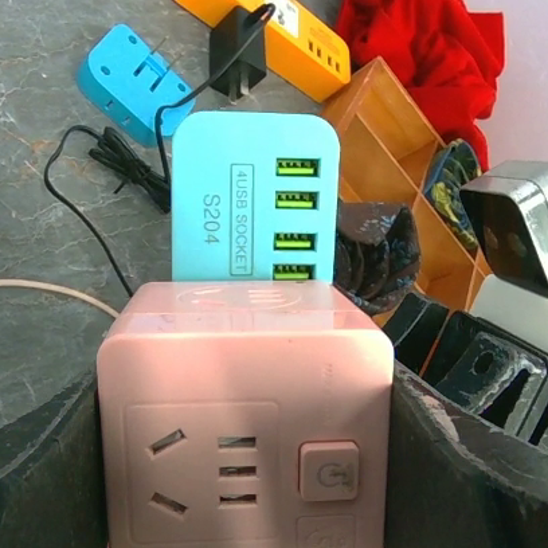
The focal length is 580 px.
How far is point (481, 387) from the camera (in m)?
0.18
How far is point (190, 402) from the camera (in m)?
0.11
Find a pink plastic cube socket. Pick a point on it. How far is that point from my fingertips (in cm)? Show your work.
Where the fingertips would meet: pixel (248, 370), depth ≈ 14.9 cm
Pink plastic cube socket: pixel (245, 366), depth ≈ 11.3 cm
Ahead = object depth - fingertip depth = 11.3 - 14.9 = -3.6 cm
Right of the fingertips ≈ 0.0 cm
Down from the fingertips ≈ -0.5 cm
Total distance = sqrt(ahead^2 + right^2 + down^2) = sqrt((-3.6)^2 + 0.0^2 + (-0.5)^2) = 3.6 cm
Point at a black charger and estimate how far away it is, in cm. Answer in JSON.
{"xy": [245, 73], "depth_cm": 39.4}
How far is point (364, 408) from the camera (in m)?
0.12
